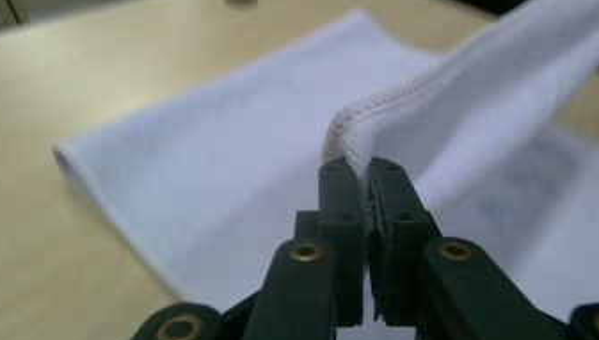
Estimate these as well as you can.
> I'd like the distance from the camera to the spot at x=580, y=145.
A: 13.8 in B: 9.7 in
A
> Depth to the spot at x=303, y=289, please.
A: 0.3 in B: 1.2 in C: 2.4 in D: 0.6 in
C
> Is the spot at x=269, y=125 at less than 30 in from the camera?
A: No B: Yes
B
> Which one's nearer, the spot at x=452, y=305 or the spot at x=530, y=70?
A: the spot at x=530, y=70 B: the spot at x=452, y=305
B
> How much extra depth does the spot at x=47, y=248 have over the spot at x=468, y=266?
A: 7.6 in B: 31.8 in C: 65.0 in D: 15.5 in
A
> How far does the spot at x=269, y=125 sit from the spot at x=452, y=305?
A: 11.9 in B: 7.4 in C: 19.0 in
A
